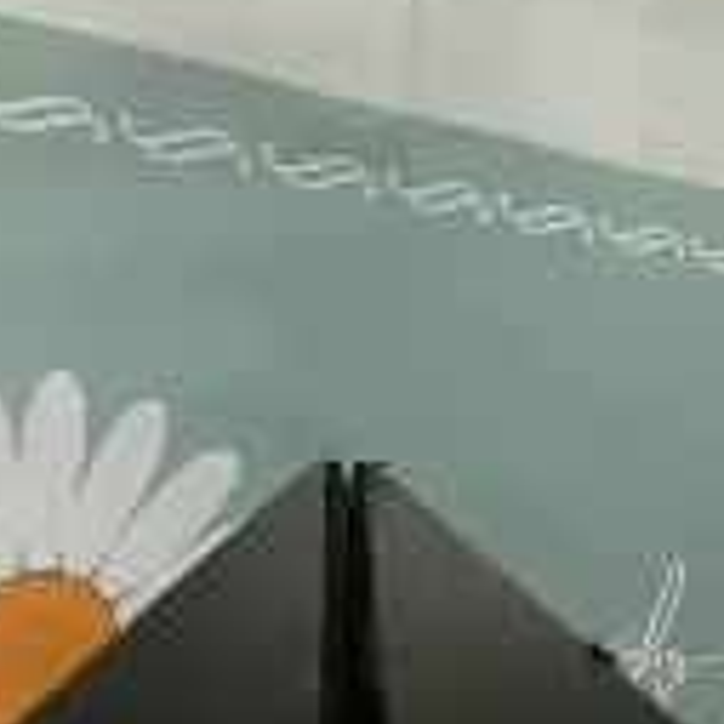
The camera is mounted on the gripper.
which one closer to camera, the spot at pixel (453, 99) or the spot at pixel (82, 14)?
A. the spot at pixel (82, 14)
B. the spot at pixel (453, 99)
A
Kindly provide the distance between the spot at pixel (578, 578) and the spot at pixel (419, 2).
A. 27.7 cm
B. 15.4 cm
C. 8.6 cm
B
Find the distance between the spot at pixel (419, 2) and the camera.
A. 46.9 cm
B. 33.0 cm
B
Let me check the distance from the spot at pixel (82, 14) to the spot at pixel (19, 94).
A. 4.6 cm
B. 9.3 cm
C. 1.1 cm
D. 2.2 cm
D
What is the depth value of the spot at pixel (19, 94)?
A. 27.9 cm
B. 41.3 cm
A
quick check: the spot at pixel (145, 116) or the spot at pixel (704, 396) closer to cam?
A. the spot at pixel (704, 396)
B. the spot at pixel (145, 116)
B
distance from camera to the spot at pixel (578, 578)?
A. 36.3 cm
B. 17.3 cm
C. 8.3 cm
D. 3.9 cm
A
